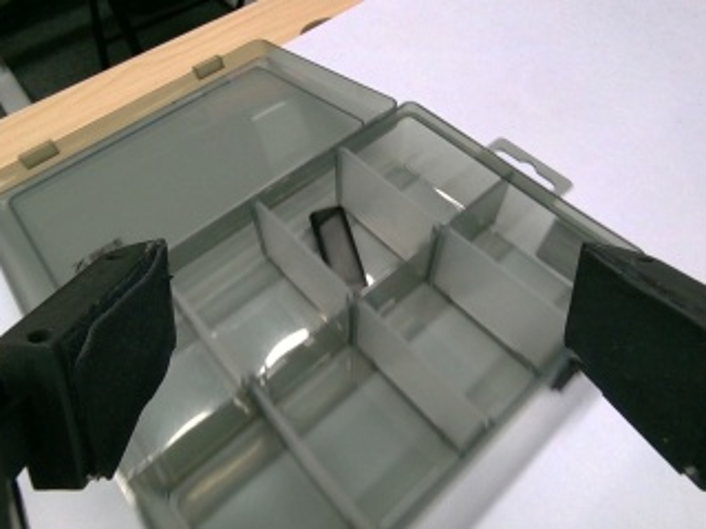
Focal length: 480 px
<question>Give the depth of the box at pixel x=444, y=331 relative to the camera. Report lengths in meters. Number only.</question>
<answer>0.213</answer>
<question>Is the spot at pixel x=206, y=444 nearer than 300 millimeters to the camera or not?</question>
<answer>yep</answer>
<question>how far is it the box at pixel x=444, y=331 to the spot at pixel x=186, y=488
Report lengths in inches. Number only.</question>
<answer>4.8</answer>
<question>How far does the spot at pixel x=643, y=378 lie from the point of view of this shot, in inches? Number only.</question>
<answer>3.2</answer>
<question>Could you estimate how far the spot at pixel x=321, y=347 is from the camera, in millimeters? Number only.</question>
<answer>184</answer>
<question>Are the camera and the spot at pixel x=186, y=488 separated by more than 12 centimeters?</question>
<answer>yep</answer>
